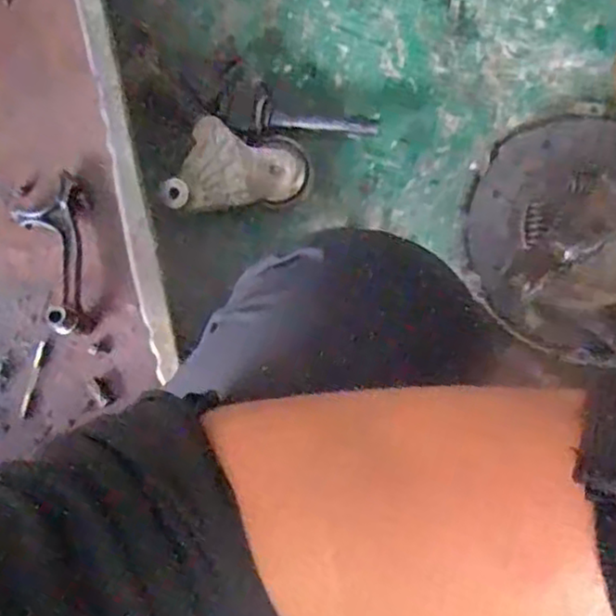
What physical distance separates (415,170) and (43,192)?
1.233ft

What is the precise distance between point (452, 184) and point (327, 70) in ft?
0.575

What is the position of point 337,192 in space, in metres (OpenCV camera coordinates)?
(0.029, -0.115, 0.698)

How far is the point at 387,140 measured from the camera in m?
0.714

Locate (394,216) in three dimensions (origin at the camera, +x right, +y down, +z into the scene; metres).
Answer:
(0.087, -0.091, 0.698)

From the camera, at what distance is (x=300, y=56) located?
28.68 inches

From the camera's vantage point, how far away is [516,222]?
0.641 m

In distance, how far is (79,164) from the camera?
0.726 meters

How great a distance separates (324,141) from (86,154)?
0.808ft

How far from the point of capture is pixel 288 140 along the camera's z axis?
27.46 inches

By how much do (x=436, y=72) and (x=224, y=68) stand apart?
0.219 metres

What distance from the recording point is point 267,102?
2.310ft

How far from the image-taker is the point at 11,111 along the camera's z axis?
0.747 metres

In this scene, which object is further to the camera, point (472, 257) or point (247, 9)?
point (247, 9)

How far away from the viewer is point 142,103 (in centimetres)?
64.7

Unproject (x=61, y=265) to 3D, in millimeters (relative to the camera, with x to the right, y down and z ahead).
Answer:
(-243, -42, 697)

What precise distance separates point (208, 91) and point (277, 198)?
12.6 cm

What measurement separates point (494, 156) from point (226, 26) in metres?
0.306

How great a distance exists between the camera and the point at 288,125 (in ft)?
2.300
